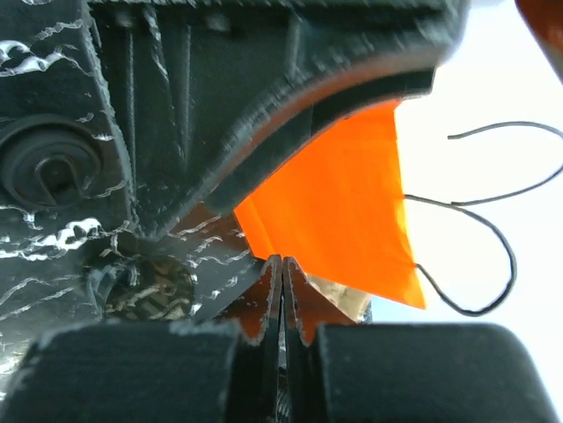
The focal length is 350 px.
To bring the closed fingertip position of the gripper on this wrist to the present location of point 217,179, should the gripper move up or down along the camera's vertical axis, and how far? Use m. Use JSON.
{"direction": "up", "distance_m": 0.032}

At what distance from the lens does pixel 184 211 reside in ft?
0.410

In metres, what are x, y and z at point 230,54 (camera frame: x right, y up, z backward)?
(-0.016, 0.048, -0.101)

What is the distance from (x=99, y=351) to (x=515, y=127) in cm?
60.6

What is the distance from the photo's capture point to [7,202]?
30.3 centimetres

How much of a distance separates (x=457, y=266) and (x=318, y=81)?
647 millimetres

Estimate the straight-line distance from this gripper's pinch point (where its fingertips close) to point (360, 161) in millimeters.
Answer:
162

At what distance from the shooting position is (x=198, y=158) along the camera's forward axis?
11.5 centimetres

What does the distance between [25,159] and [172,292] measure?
0.704 feet

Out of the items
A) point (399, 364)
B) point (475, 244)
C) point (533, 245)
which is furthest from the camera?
point (475, 244)

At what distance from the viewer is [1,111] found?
29.2cm

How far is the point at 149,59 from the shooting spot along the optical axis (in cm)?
11.0

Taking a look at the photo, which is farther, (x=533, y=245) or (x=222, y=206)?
(x=533, y=245)

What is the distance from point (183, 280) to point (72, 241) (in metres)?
0.142

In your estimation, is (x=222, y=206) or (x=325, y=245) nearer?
(x=222, y=206)

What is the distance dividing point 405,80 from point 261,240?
0.368 metres

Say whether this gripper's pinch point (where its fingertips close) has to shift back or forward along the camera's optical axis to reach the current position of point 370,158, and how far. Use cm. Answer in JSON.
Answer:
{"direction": "forward", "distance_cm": 12.6}

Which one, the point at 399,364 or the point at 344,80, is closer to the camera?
the point at 399,364

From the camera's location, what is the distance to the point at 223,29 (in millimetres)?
100

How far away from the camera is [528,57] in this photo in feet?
1.521

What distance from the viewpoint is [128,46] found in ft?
0.358

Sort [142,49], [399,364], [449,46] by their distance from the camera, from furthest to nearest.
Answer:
[142,49]
[449,46]
[399,364]

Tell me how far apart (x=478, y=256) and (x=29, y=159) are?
2.155 ft

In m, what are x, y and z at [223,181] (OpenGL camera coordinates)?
(-0.030, 0.016, -0.171)

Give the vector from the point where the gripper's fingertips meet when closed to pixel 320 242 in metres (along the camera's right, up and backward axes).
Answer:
(0.042, -0.011, -0.238)

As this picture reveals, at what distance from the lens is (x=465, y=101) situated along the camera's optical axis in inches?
21.03

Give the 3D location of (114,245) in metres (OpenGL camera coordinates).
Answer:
(-0.186, -0.033, -0.374)
